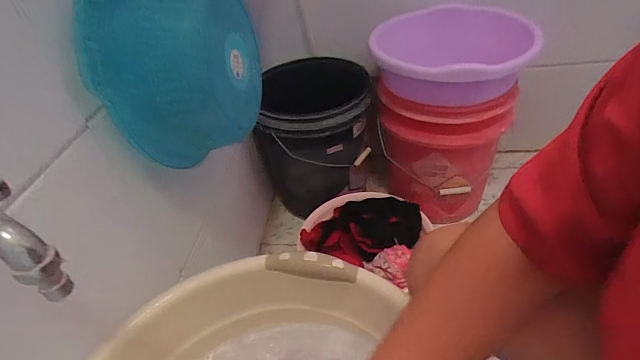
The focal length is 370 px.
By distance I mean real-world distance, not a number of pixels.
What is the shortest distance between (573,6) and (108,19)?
3.403 ft

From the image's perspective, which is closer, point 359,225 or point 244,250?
point 359,225

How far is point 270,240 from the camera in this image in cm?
108.1

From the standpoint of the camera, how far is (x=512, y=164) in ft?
3.999

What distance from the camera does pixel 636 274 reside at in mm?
208

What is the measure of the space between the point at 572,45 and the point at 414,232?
0.670 meters

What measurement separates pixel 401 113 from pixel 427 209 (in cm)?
32.3

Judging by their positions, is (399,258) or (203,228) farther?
(203,228)

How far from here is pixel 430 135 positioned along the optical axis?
82.3 cm

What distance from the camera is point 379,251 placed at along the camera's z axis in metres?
0.855

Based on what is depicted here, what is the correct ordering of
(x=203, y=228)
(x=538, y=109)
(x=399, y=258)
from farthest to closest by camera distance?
(x=538, y=109) → (x=203, y=228) → (x=399, y=258)

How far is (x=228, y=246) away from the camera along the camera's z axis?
1.052 m

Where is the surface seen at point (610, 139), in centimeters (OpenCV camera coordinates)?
(17.2, -2.4, 22.1)

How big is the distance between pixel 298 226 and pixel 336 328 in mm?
639

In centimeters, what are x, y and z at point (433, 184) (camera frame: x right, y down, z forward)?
(28.4, 1.0, 93.6)

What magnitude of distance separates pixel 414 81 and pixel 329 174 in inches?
13.66

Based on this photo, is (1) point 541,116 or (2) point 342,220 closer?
(2) point 342,220

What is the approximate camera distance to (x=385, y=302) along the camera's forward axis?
0.426 meters

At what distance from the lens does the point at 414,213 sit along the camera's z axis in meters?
0.932

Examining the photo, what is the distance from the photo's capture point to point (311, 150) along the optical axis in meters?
0.916

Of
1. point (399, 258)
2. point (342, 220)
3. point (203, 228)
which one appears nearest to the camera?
point (399, 258)

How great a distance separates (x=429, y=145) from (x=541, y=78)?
460 millimetres

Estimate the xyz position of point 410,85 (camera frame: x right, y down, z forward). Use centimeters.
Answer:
(18.9, -19.7, 77.7)
